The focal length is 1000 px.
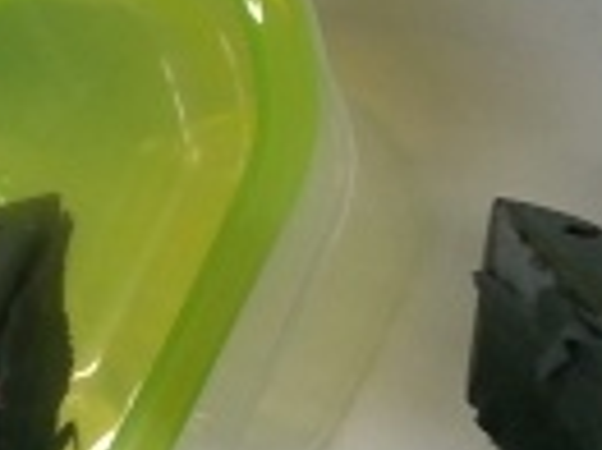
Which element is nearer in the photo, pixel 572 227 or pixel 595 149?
pixel 572 227

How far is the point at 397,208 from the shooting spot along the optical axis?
0.568 feet

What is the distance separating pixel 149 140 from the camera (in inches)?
4.58

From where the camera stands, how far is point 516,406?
10.5 centimetres

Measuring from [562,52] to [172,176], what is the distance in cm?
7.9

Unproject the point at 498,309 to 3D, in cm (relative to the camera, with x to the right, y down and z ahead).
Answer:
(2.1, 0.9, 11.2)

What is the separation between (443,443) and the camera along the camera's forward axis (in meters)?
0.158

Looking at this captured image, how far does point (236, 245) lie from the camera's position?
109 mm

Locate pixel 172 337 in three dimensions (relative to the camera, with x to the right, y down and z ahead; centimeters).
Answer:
(-1.3, 1.2, 10.3)

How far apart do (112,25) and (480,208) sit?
0.070m

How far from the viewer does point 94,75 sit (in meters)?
0.123

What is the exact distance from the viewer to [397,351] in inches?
6.53

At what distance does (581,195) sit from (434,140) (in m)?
0.027

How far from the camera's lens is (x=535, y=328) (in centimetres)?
9.7

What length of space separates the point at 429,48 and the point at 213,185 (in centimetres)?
7.4

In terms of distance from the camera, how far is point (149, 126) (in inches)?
4.71

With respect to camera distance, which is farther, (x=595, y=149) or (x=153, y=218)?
(x=595, y=149)

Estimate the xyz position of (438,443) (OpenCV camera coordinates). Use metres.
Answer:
(0.021, 0.034, 0.158)

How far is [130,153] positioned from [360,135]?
75mm

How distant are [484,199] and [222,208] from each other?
66mm
